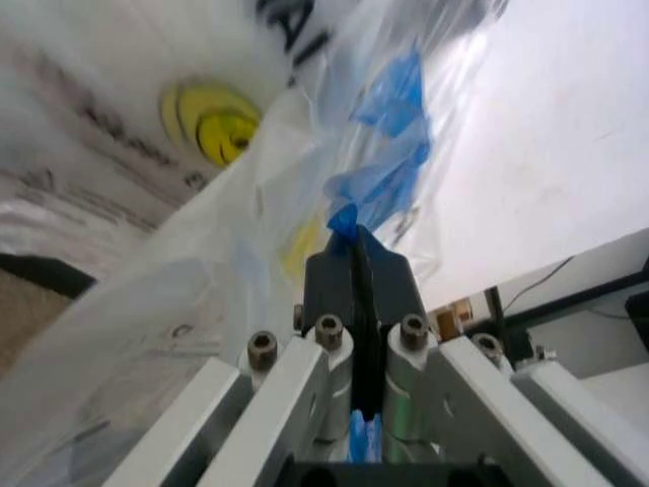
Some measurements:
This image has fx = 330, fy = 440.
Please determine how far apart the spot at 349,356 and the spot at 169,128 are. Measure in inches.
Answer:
8 inches
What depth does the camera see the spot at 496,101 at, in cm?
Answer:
33 centimetres
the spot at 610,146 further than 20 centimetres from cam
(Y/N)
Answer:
Y
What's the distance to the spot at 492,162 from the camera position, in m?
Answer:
0.39 metres
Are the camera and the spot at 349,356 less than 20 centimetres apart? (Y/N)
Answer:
Y
